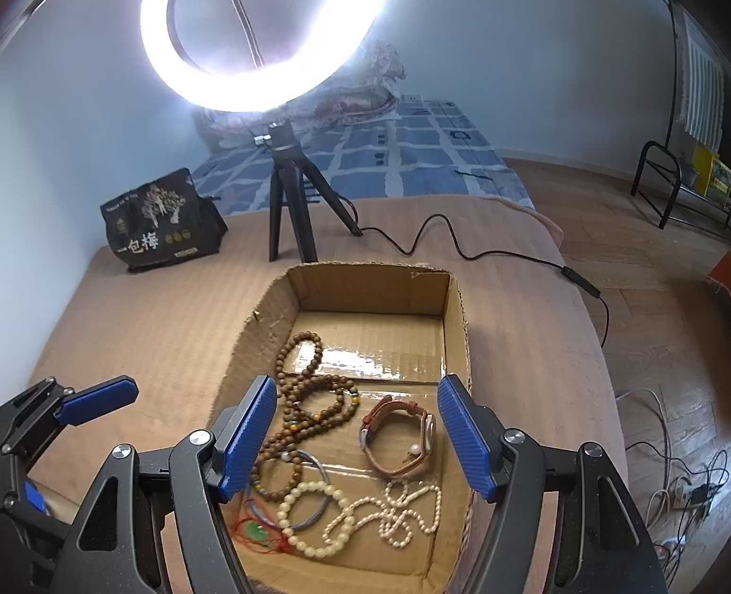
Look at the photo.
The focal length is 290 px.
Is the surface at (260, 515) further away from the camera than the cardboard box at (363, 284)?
No

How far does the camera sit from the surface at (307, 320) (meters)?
0.303 m

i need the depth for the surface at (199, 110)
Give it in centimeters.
80.7 cm

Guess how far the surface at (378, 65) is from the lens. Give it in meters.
0.703 m

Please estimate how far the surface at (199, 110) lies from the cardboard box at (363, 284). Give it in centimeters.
108.1 cm

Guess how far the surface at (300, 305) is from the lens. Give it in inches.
12.1 in

